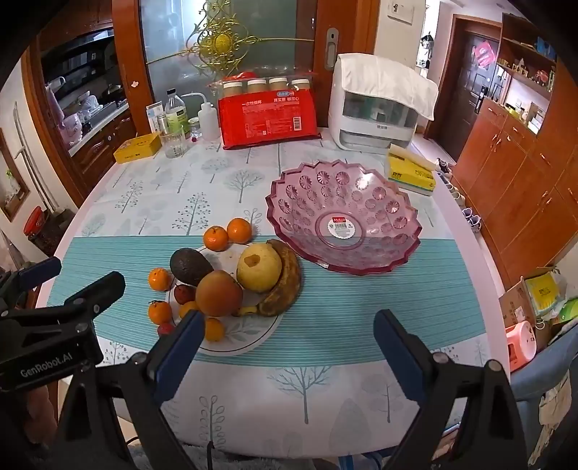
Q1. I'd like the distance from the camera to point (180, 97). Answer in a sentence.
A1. Its depth is about 536mm.

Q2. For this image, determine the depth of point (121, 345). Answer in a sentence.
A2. The depth is 267mm.

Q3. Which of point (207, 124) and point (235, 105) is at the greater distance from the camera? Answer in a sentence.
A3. It would be point (207, 124).

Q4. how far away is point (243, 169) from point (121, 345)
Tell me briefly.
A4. Roughly 481mm.

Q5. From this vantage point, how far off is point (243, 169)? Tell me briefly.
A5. 531mm.

